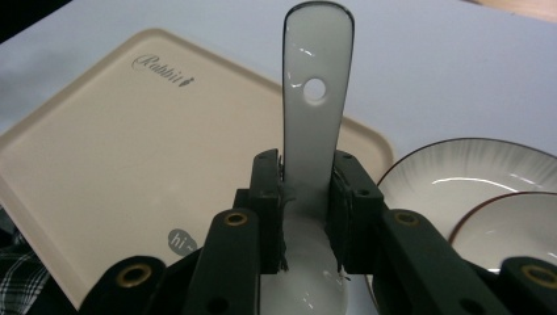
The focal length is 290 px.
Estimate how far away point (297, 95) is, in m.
0.081
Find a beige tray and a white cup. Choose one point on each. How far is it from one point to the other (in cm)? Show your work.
Beige tray: at (133, 150), depth ~ 30.2 cm
White cup: at (512, 227), depth ~ 16.1 cm
Gap in the image plane ~ 29.1 cm
Depth gap = 30.2 - 16.1 = 14.1 cm
Distance = sqrt(gap in the image plane**2 + depth gap**2) = sqrt(29.1**2 + 14.1**2) = 32.3 cm
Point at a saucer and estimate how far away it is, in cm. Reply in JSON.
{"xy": [461, 172], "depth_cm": 23.2}
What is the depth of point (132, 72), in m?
0.364
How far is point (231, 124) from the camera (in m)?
0.301
